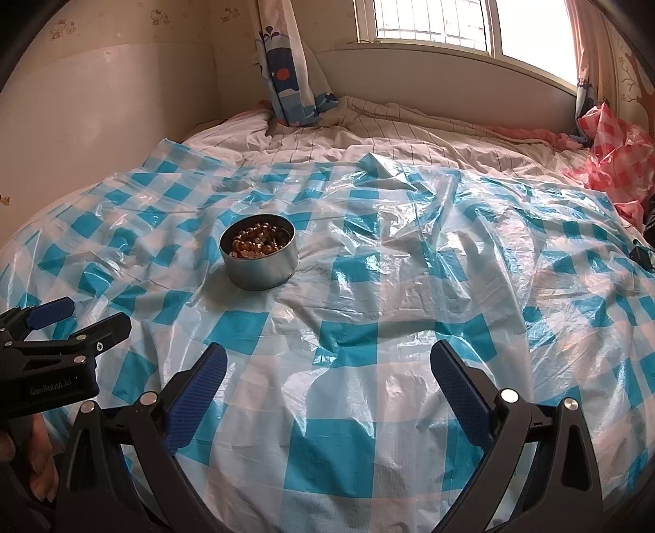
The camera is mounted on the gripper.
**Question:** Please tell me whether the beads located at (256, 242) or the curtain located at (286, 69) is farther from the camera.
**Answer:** The curtain, it's more distant.

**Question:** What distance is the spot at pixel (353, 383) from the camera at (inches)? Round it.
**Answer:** 7in or so.

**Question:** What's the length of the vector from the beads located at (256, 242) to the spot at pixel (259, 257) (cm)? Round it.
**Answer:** Roughly 5cm.

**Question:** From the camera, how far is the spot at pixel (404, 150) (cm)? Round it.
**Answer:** The camera is 62cm from the spot at pixel (404, 150).

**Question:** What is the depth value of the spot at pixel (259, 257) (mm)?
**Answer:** Roughly 271mm from the viewpoint.

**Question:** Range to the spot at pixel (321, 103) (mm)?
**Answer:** The camera is 902mm from the spot at pixel (321, 103).

